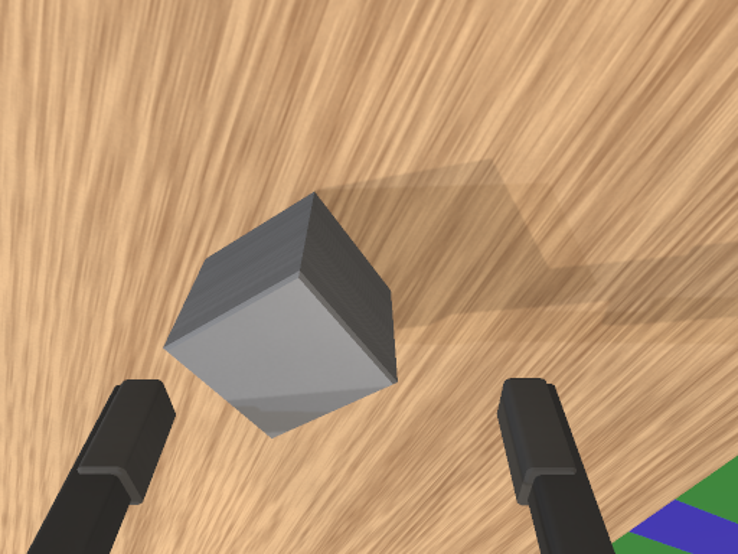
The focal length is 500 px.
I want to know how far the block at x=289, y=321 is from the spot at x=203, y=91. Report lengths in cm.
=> 4.7 centimeters
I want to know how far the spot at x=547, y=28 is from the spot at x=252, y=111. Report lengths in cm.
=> 5.7 centimeters
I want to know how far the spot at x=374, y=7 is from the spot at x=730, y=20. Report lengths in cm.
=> 6.4 centimeters
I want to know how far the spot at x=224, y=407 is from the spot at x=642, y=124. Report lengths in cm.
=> 12.8 centimeters
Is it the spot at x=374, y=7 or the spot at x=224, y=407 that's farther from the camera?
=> the spot at x=224, y=407
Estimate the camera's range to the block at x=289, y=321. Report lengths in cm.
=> 8.7 centimeters
